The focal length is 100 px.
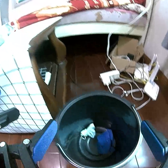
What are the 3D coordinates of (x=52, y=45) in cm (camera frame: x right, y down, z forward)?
(-21.8, -26.5, 62.3)

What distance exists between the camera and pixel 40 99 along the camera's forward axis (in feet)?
0.810

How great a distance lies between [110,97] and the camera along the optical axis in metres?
0.307

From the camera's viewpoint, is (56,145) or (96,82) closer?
(56,145)

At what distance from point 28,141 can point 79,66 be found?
801 mm

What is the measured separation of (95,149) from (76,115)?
201mm

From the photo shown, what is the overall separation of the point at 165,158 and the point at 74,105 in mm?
283

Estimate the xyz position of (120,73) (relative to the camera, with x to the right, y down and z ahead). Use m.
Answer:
(0.282, -0.087, 0.731)

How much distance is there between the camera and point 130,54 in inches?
32.81

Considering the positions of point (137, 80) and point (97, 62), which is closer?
point (137, 80)

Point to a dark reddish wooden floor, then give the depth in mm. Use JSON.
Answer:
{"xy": [84, 70], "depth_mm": 796}

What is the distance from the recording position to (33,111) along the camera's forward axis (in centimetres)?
28.2

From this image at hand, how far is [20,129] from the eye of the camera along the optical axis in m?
0.366

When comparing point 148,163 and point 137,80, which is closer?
point 148,163

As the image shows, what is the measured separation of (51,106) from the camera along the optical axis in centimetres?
29.2

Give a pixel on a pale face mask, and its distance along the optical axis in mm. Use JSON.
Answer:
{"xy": [88, 131], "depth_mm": 430}

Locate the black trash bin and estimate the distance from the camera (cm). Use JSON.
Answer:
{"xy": [99, 132], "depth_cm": 43.7}

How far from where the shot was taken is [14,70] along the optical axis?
0.191 metres

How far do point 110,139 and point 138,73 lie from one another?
0.547 m

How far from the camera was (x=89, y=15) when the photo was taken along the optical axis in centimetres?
59.5
